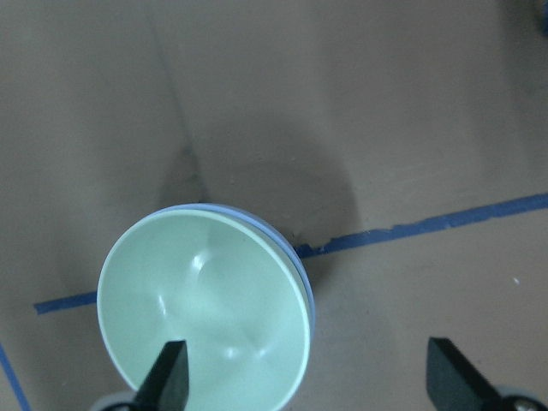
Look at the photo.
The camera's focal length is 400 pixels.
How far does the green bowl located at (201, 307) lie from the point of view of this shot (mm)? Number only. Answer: 290
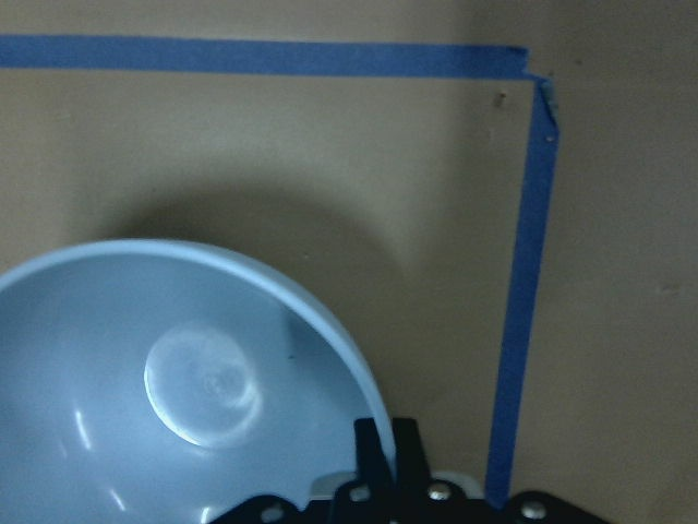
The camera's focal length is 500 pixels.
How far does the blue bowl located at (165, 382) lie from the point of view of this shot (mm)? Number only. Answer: 181
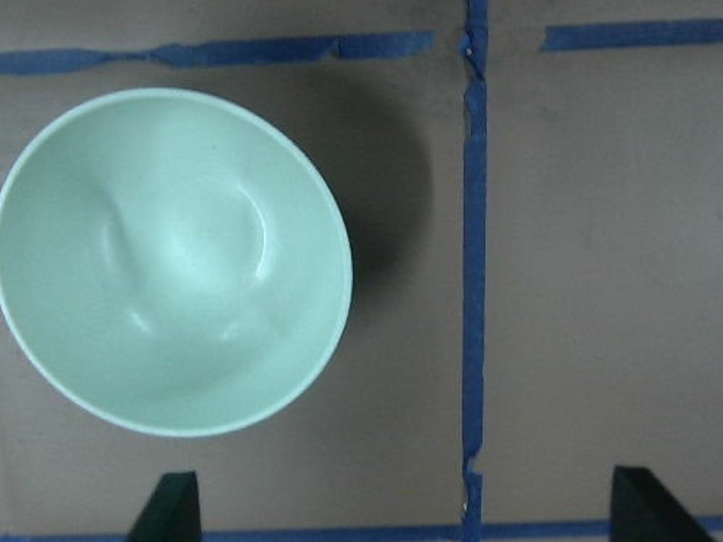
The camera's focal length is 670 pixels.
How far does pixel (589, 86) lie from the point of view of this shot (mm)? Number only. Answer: 278
